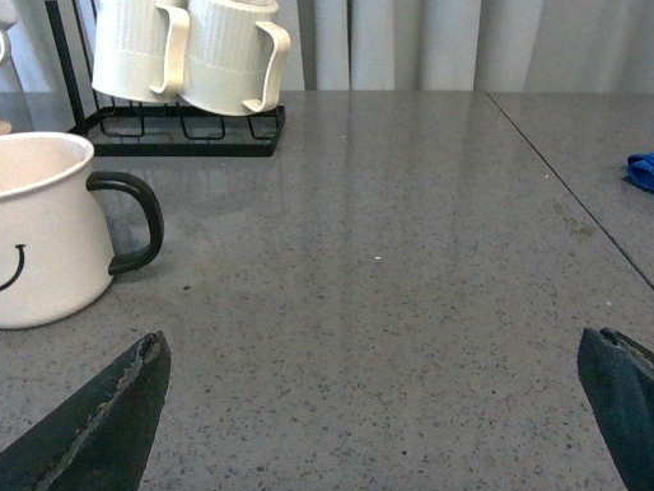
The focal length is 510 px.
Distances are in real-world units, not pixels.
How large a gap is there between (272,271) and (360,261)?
0.059 meters

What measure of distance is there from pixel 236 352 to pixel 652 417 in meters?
0.214

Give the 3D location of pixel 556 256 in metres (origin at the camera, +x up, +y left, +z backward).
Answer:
(-0.007, -0.157, -0.348)

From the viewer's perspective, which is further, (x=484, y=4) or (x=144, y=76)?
(x=484, y=4)

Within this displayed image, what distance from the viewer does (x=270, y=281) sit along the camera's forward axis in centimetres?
32.2

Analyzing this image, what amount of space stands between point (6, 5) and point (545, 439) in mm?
586

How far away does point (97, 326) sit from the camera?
0.286 meters

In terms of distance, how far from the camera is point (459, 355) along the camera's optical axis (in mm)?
268

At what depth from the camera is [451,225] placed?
38.4 cm

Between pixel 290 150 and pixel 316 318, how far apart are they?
0.888 ft

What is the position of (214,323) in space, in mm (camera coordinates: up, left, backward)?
(-44, 64, -288)

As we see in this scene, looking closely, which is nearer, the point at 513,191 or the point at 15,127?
the point at 513,191

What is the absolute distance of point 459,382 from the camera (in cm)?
25.2

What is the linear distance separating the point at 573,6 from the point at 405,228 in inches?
19.66

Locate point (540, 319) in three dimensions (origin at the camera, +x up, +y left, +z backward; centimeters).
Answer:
(-4.2, -12.1, -29.2)

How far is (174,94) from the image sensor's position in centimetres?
45.0

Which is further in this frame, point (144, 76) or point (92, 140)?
point (92, 140)

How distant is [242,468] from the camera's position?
213mm

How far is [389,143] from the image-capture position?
538 millimetres

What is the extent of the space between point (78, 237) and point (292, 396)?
148 mm

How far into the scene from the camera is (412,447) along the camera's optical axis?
222 millimetres

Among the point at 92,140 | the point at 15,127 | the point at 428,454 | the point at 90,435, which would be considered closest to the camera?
the point at 90,435

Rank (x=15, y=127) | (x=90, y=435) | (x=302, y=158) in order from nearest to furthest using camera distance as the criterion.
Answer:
(x=90, y=435), (x=302, y=158), (x=15, y=127)
